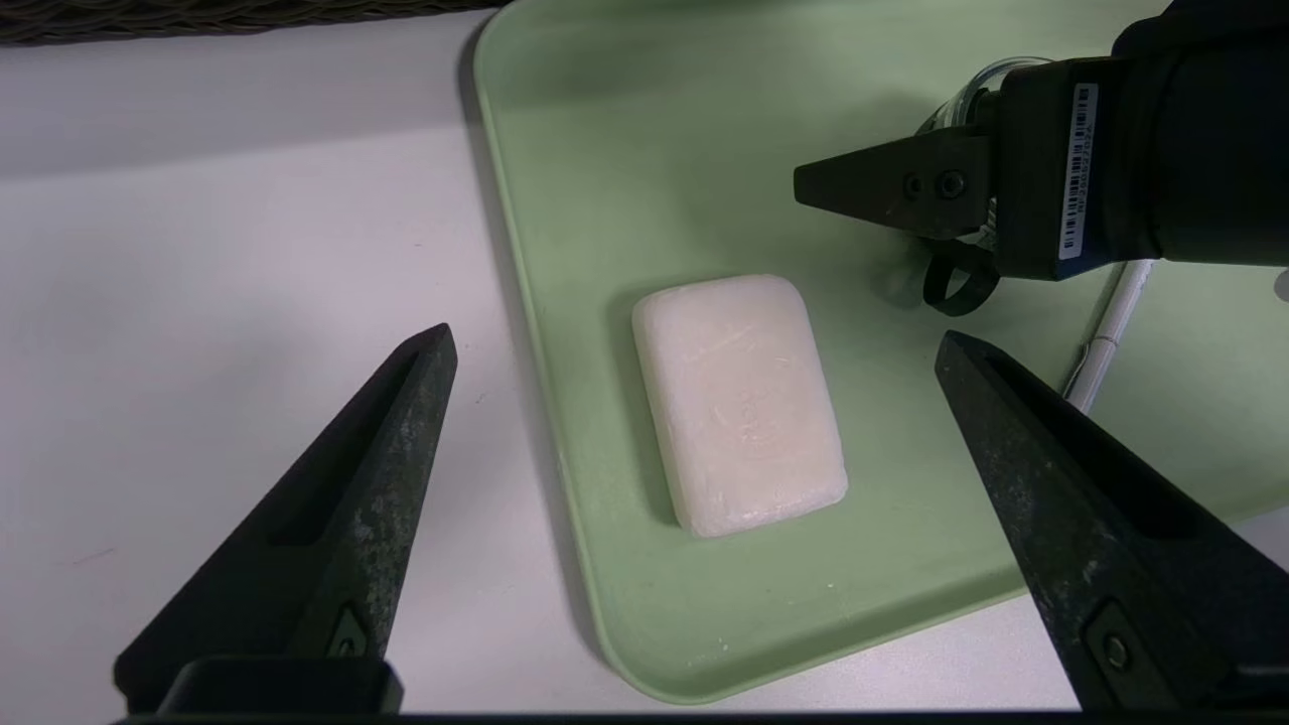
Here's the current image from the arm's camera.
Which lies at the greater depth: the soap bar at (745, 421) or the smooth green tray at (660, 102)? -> the smooth green tray
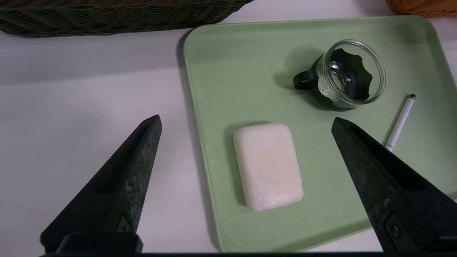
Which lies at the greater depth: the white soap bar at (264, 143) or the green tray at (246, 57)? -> the green tray
